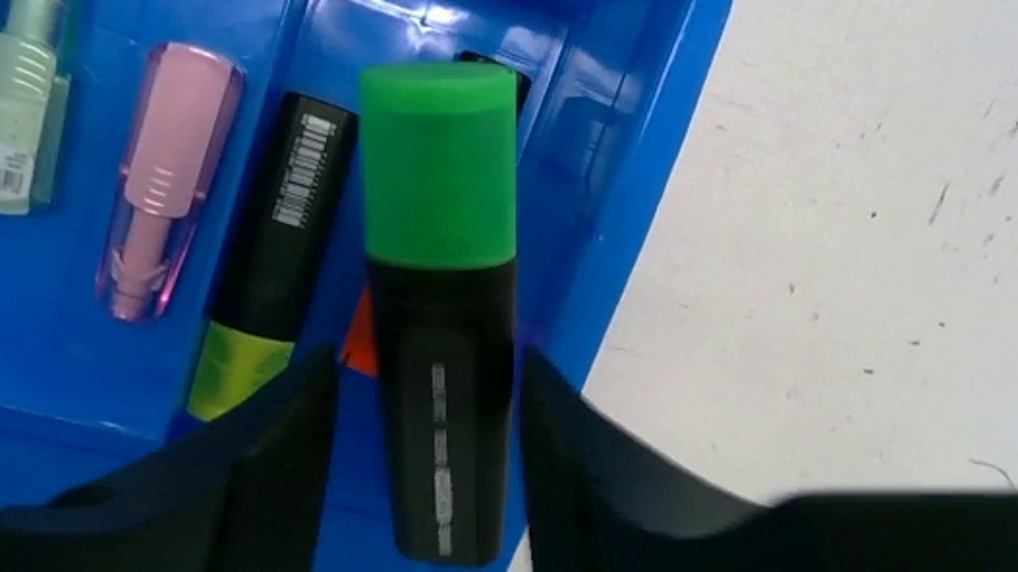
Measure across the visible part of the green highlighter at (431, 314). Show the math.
Real span: about 2.5 cm
Endpoints: (373, 314), (514, 314)
Apparent span = 514 - 373 = 141 px
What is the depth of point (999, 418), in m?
0.314
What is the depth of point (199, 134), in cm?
21.3
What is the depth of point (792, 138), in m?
0.267
